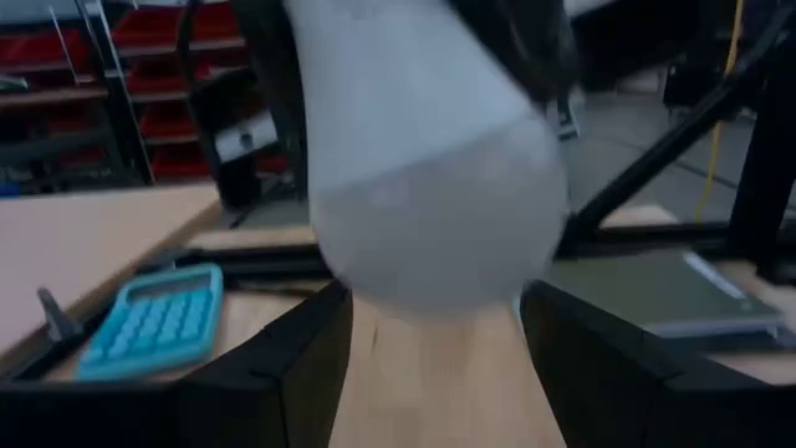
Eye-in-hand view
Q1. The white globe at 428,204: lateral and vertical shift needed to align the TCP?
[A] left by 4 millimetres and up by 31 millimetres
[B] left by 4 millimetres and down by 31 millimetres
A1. [A]

